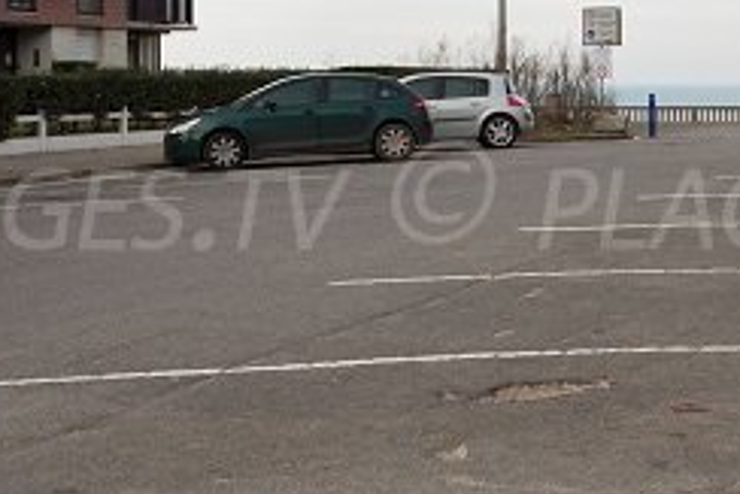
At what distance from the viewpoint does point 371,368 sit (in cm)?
889

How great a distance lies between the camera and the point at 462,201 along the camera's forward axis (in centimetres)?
2009

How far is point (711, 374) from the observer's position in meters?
8.62

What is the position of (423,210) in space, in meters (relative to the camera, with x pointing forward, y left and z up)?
(18.87, -0.57, 0.39)

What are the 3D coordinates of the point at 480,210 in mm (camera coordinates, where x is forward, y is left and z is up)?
(18662, -1179, 387)

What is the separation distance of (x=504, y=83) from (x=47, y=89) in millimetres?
8966

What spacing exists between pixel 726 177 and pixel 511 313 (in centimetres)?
1388

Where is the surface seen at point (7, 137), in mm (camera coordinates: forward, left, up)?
(32070, 6428, 1944)

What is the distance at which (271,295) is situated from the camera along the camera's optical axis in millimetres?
11825

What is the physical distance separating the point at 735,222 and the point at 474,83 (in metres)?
18.7

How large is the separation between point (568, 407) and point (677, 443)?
91 centimetres

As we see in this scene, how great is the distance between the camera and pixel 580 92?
143ft

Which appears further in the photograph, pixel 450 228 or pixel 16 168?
pixel 16 168

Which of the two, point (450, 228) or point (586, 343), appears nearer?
point (586, 343)

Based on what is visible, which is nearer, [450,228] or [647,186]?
[450,228]

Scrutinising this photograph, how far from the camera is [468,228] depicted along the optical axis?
54.1 ft

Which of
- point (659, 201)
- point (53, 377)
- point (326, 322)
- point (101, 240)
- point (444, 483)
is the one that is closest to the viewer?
point (444, 483)

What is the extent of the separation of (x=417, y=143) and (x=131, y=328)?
19637 millimetres

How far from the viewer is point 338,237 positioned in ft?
51.6

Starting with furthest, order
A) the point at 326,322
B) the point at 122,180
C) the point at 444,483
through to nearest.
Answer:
the point at 122,180, the point at 326,322, the point at 444,483

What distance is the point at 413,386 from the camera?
8.40 metres

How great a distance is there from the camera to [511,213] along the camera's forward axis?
59.9 feet

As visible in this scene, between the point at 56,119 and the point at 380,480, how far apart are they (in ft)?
91.9
